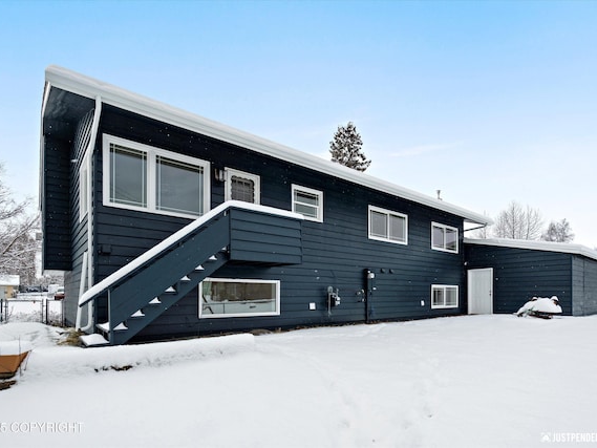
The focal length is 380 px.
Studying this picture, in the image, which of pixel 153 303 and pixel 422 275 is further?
pixel 422 275

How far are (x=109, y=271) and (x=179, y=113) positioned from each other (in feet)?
8.85

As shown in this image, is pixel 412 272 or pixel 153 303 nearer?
pixel 153 303

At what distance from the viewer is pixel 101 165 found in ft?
19.7

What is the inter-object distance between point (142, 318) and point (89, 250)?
170 centimetres

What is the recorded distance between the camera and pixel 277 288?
818cm

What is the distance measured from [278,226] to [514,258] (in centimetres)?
983

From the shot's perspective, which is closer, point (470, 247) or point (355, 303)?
point (355, 303)

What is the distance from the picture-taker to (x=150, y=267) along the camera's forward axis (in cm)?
508

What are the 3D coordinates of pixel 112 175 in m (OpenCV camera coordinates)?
(-2.96, -0.77, 6.16)

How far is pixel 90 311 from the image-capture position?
5.96 m

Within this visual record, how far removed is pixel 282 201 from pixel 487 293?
9.34 meters

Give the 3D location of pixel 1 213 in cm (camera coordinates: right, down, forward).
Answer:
(-1174, -41, 1532)

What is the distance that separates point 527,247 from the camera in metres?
12.7

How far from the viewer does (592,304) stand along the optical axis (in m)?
13.6

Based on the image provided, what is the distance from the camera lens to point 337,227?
956 cm

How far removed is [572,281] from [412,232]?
5215mm

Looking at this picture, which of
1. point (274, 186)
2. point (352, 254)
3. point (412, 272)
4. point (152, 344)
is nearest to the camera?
point (152, 344)

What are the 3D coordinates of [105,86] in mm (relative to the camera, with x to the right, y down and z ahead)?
(-2714, -1933, 5425)

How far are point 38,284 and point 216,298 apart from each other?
51484 mm

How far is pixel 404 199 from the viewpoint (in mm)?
11639

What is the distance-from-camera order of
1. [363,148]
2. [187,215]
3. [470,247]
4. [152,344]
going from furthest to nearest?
[363,148]
[470,247]
[187,215]
[152,344]

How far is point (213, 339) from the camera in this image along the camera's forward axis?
4806 mm
